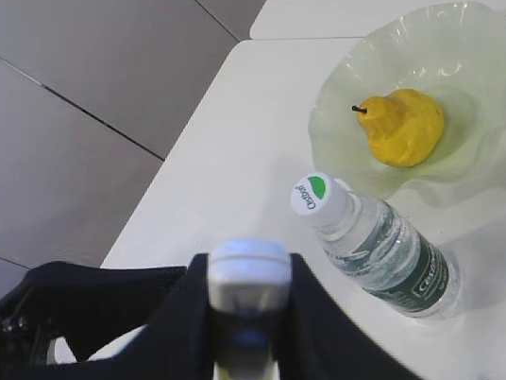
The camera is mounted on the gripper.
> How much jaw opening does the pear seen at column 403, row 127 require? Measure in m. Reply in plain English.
0.071 metres or so.
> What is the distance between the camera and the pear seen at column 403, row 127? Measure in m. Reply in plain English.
0.422 metres from the camera.
